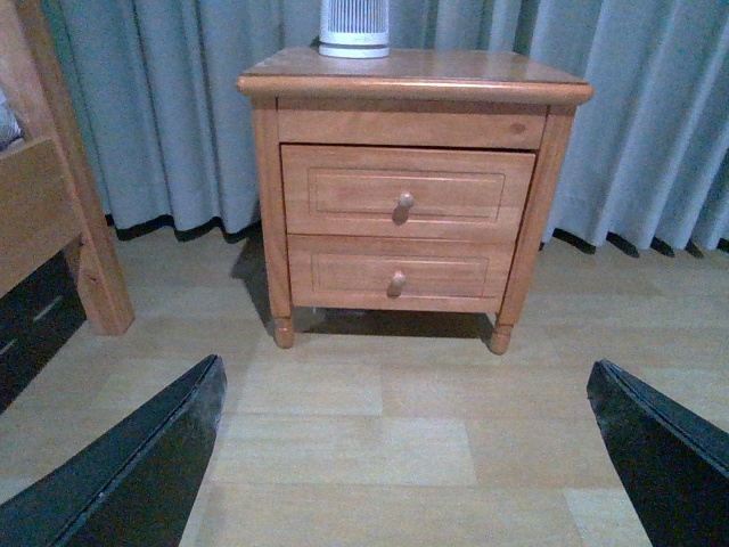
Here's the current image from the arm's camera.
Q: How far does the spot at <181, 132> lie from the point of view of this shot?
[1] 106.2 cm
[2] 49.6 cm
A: 1
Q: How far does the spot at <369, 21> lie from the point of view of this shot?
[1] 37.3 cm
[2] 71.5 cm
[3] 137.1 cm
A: 2
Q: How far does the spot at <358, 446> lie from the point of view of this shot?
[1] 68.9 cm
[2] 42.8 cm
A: 1
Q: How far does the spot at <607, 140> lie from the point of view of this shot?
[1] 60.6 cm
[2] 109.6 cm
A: 2
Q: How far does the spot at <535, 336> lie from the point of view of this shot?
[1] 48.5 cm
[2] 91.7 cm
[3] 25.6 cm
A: 2
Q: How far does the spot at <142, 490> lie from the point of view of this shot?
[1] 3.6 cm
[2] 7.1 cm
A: 2
